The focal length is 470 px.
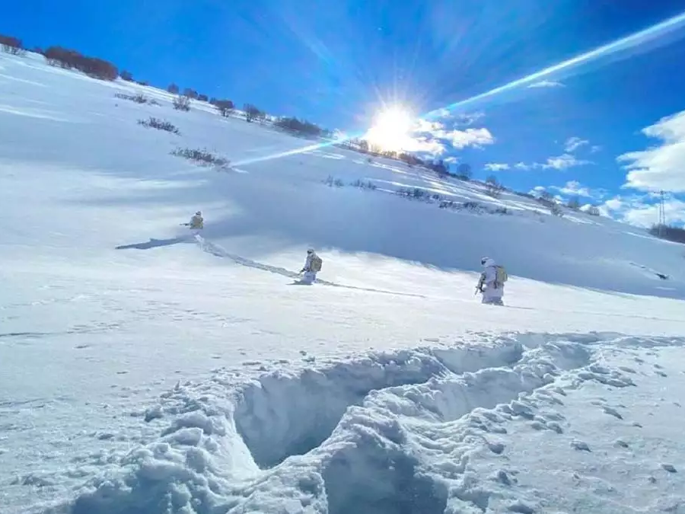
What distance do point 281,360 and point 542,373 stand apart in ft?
8.36

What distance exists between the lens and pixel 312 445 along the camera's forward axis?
11.4ft

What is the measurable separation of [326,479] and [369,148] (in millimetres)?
56944

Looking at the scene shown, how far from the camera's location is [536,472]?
2.69 meters

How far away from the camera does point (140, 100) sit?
134ft

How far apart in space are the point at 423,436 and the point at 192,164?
88.0ft

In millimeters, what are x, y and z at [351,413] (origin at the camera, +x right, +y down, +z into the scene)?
(59, 1071, 3258)

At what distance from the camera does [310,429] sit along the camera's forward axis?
143 inches

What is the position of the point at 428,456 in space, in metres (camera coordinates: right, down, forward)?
(0.52, 1.21, 2.87)

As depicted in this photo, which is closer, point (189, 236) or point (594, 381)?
point (594, 381)

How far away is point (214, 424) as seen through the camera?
286cm

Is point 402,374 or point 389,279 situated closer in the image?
point 402,374

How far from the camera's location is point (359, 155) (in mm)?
49527

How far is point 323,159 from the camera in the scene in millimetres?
39563

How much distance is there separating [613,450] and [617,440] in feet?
0.58

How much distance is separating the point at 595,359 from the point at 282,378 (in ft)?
11.7

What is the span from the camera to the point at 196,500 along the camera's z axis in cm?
223

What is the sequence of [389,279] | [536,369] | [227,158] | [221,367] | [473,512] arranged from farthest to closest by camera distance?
1. [227,158]
2. [389,279]
3. [536,369]
4. [221,367]
5. [473,512]

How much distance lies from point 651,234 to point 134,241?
179 feet

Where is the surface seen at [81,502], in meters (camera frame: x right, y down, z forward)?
(-1.14, 1.07, 2.07)

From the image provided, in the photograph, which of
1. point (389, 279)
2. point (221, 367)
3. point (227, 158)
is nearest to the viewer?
point (221, 367)

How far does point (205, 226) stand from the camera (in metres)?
18.7

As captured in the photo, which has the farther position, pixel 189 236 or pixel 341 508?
pixel 189 236
